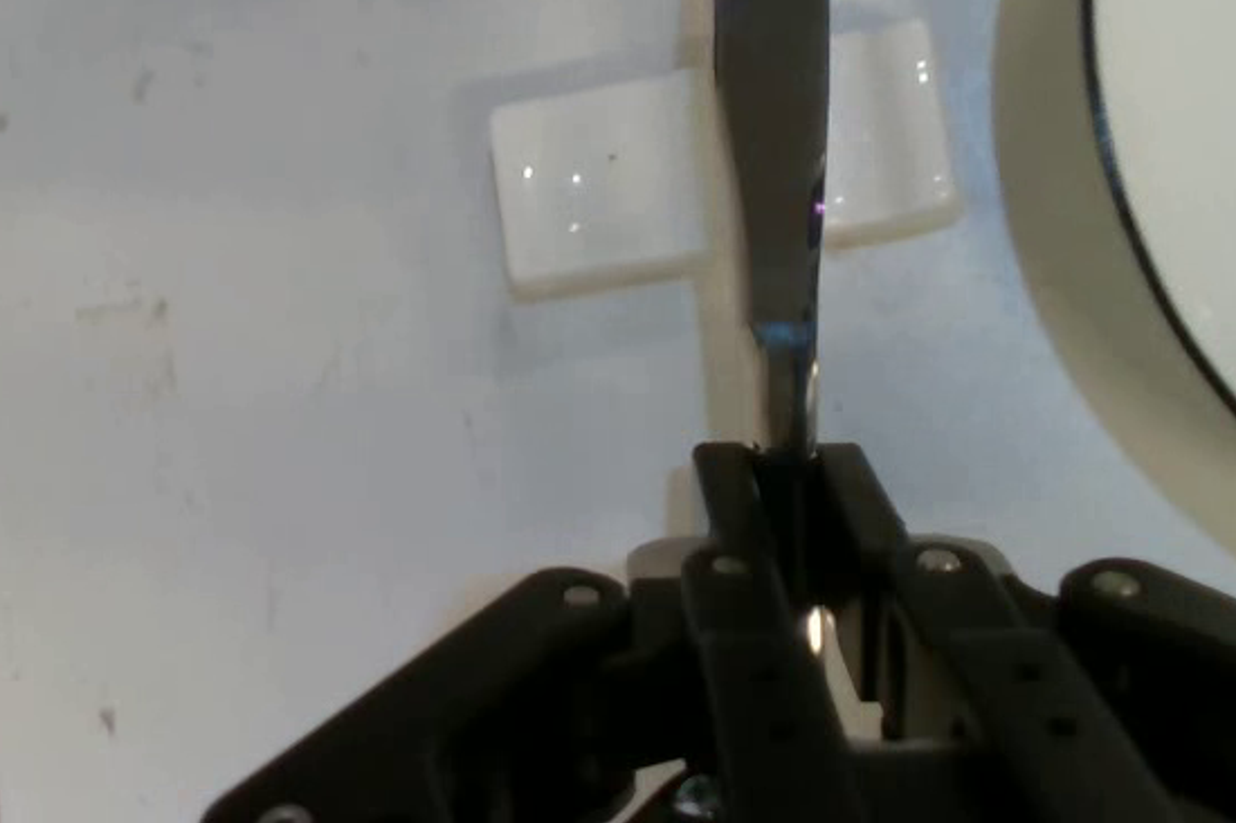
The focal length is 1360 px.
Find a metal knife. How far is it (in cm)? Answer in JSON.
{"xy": [769, 86], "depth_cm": 16.4}
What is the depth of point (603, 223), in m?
0.225
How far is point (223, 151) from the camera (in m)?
0.259
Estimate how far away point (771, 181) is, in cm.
16.7
